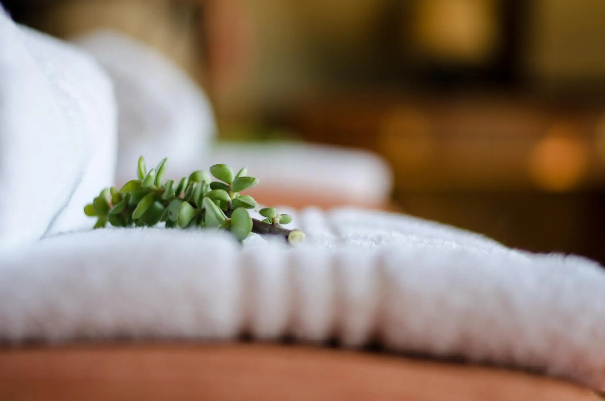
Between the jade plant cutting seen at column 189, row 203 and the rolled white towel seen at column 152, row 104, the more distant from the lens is the rolled white towel.
